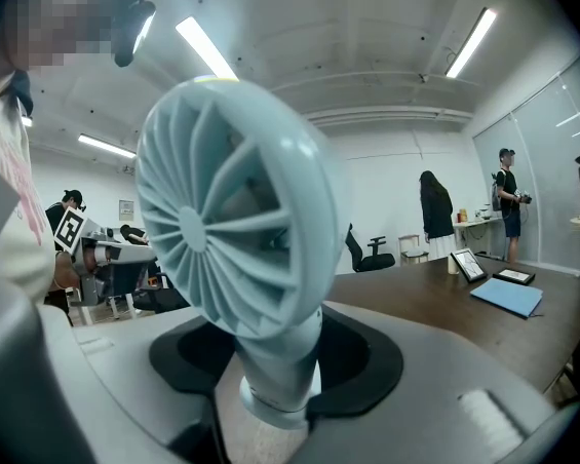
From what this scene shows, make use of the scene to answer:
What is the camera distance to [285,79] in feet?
6.939

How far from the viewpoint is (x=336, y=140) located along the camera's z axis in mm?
2594

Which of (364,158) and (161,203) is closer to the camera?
(161,203)

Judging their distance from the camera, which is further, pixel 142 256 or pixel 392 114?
pixel 392 114

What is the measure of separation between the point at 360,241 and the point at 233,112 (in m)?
2.848

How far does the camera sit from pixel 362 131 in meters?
2.489

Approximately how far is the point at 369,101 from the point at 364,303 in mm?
3695

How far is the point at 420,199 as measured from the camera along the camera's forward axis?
2336 millimetres

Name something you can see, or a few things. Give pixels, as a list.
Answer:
- pale blue fan (224, 214)

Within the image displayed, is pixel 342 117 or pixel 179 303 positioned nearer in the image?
pixel 179 303

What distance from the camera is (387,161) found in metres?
2.431

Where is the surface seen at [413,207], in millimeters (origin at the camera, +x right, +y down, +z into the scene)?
(2202, -397, 2373)

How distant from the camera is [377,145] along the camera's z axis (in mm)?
2451

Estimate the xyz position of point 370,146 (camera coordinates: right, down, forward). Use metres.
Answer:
(1.510, -1.557, 2.481)

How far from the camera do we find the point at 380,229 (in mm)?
2513

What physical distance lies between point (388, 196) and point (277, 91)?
275.9 cm

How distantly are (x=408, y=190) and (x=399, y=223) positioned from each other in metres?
0.614

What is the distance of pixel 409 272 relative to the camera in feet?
2.235
